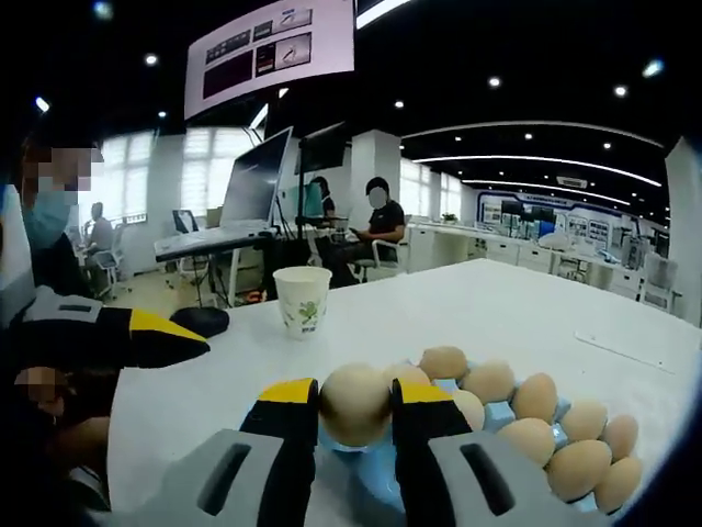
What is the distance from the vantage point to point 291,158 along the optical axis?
4.38 meters

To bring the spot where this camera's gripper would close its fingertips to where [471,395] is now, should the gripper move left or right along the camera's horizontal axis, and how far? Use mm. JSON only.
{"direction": "right", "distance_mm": 59}

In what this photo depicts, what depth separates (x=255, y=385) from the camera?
188 mm

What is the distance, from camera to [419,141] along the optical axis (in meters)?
4.61

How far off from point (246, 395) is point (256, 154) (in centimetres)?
59.6

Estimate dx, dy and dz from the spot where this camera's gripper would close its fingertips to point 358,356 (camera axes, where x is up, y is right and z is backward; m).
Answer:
(-0.041, -0.008, -0.126)

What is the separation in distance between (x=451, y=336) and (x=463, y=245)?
11.932ft

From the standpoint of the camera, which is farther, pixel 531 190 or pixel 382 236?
pixel 531 190

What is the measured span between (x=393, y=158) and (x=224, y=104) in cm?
436.3

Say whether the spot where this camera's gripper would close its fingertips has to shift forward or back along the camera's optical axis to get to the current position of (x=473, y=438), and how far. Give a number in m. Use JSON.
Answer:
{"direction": "back", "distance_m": 0.078}

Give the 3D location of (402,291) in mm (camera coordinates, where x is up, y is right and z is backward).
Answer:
(-41, 100, -485)

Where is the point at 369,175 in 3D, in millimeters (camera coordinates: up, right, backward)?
(1855, 268, -4147)

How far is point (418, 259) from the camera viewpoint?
326.0 centimetres

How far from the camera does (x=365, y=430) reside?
0.293ft

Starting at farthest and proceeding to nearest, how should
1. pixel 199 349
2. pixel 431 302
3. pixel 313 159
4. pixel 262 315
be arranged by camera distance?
pixel 313 159 → pixel 431 302 → pixel 262 315 → pixel 199 349

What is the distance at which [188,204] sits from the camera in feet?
10.83

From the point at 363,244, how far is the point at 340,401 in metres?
1.96

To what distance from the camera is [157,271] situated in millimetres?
2923

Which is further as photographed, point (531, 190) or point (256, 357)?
point (531, 190)

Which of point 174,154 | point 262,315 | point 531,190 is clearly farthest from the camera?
point 531,190

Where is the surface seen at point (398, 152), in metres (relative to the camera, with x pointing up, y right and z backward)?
(2.514, 0.912, -4.324)

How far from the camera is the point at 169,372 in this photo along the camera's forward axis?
17.3cm

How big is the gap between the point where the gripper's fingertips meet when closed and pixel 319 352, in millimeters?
144

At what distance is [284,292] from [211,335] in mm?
125

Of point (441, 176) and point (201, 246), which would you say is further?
point (441, 176)

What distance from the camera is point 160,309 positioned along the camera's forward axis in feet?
5.90

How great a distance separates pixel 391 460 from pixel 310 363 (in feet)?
0.48
